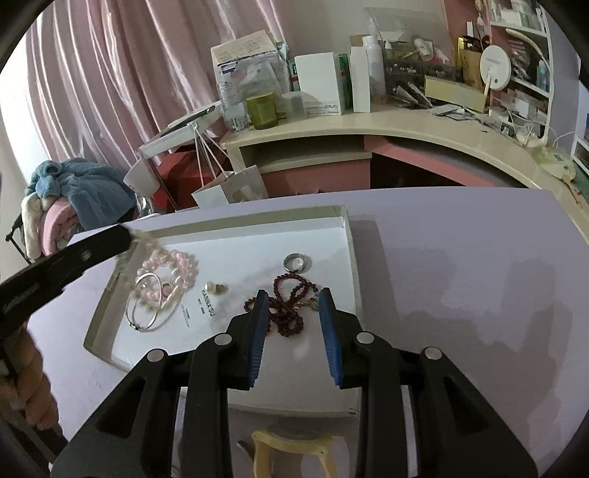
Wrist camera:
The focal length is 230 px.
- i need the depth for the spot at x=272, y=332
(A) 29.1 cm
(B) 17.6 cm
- B
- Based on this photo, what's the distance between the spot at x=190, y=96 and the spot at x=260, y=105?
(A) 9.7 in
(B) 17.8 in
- B
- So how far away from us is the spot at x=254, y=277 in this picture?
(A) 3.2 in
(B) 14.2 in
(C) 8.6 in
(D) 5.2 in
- C
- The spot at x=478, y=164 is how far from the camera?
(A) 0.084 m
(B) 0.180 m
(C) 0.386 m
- C
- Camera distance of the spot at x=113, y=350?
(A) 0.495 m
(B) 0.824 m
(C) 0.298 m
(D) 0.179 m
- D
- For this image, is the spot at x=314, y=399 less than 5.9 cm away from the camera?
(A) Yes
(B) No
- B
